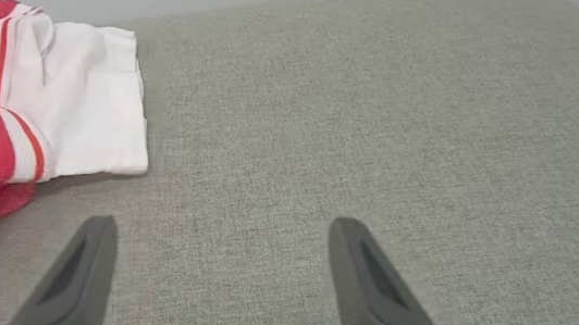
Question: i need the depth for the surface at (170, 33)
(Unit: cm) Leave out the unit.
Answer: 34.6

Question: How far back from the lens is the surface at (358, 38) in cm? Leave out the unit.
Answer: 34.0

Question: Checking: how far is the surface at (187, 189) from my camera right now in cm? Leave out the unit.
Answer: 24.0

